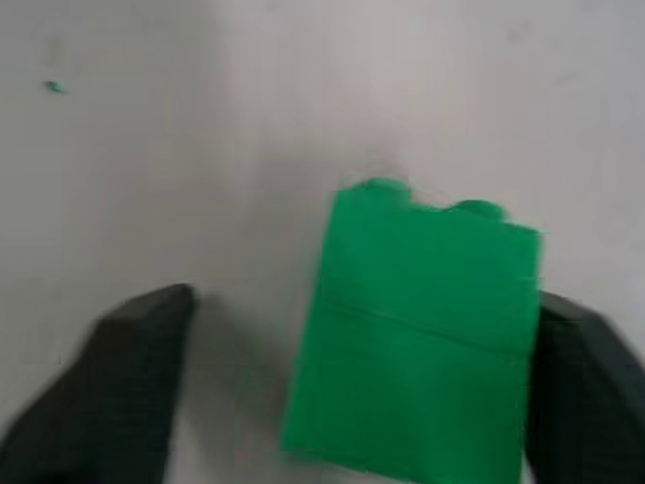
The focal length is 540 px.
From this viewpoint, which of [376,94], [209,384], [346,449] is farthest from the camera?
[376,94]

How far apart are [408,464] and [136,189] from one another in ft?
0.249

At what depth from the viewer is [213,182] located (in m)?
0.114

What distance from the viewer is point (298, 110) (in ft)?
0.400

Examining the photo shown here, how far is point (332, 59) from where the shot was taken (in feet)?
0.417

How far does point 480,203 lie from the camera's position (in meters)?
0.090

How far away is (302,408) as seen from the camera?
7.9cm

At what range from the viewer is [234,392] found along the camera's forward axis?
0.319 ft

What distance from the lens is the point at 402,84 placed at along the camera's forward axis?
4.98 inches

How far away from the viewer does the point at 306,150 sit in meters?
0.119

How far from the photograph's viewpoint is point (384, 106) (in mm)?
124

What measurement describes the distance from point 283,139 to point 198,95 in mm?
22

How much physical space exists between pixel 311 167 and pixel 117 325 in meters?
0.056

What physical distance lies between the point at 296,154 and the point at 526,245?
5.4 centimetres

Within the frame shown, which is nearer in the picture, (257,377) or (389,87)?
(257,377)

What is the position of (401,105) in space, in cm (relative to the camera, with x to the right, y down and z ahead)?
(1.8, -3.2, 12.5)

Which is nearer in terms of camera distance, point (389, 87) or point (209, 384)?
point (209, 384)

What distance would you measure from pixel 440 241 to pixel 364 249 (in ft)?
0.040

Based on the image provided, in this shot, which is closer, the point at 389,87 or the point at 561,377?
the point at 561,377

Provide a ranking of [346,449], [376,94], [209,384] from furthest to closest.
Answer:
[376,94] > [209,384] > [346,449]

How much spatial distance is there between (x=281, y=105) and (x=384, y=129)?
2.4 cm

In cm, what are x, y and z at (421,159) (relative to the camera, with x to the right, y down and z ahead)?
(2.2, -1.8, 12.1)

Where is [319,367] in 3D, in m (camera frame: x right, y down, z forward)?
(0.000, 0.019, 0.080)
